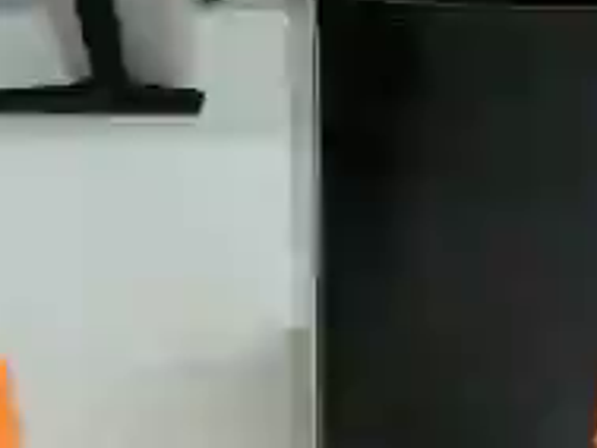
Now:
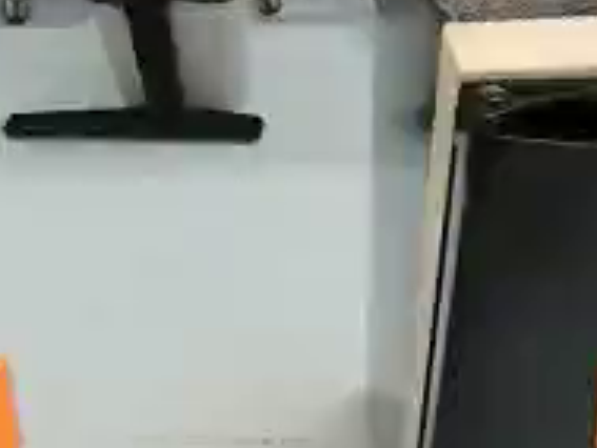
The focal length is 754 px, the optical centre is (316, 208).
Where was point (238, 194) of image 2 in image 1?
[178, 161]
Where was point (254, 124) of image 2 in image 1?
[195, 98]
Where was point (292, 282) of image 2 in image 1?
[229, 235]
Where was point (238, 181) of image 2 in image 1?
[179, 149]
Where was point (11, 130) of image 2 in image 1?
out of view
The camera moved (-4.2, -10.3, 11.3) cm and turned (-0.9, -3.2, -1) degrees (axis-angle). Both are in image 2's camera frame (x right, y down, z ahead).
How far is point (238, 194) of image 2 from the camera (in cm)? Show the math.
Match in image 1: (178, 161)
Lens distortion: small
With the camera's turn undone = (178, 161) rotated by (0.9, 3.2, 1) degrees = (222, 148)
Disparity in y = 148 - 194 = -46 px
Pixels from centre = 148 - 208 = -60 px
Depth = (focal length * move down - pixels from centre * move ahead) / disparity = (754 * (-10.3) - (-60) * 11.3) / (-46) = (-7766.2 - (-678)) / (-46) = -7088.2 / (-46) = 154.1 cm
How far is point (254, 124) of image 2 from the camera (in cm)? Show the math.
Match in image 1: (195, 98)
Lens distortion: small
With the camera's turn undone = (195, 98) rotated by (0.9, 3.2, 1) degrees = (240, 85)
Disparity in y = 85 - 124 = -39 px
Pixels from centre = 85 - 208 = -123 px
Depth = (focal length * move down - pixels from centre * move ahead) / disparity = (754 * (-10.3) - (-123) * 11.3) / (-39) = (-7766.2 - (-1389.9)) / (-39) = -6376.3 / (-39) = 163.5 cm
